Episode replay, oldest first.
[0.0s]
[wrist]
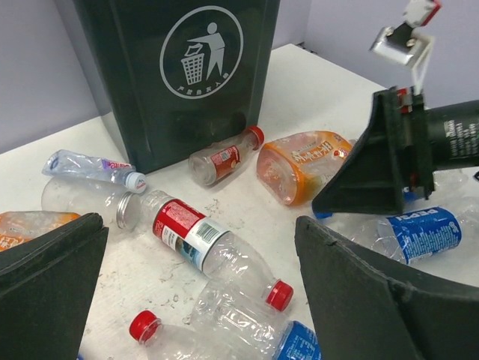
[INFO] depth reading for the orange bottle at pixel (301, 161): 50.8cm
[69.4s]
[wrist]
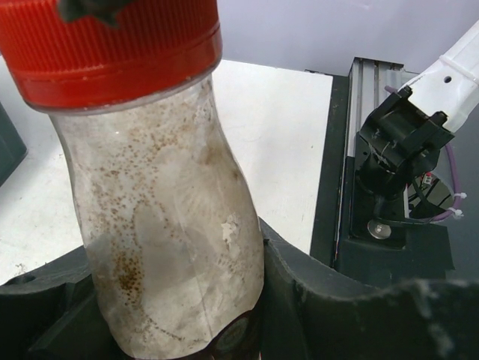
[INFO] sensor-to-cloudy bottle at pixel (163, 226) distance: 7.1cm
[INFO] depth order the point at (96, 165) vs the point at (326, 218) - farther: The point at (326, 218)
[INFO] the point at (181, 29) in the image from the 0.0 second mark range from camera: 39.7cm
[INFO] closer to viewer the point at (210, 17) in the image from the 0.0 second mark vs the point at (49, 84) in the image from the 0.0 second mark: The point at (210, 17) in the image from the 0.0 second mark
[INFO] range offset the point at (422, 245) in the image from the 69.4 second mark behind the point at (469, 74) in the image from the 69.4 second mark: 9.6cm
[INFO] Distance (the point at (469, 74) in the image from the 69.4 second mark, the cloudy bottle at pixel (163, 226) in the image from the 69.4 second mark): 38.5cm
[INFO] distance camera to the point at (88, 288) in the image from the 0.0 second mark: 12.3cm
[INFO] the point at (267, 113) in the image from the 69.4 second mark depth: 57.8cm
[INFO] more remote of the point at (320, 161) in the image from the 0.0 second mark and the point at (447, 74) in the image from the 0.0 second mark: The point at (447, 74) in the image from the 0.0 second mark
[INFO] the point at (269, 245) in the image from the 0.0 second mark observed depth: 46.2cm
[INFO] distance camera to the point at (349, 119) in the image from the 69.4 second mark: 57.5cm
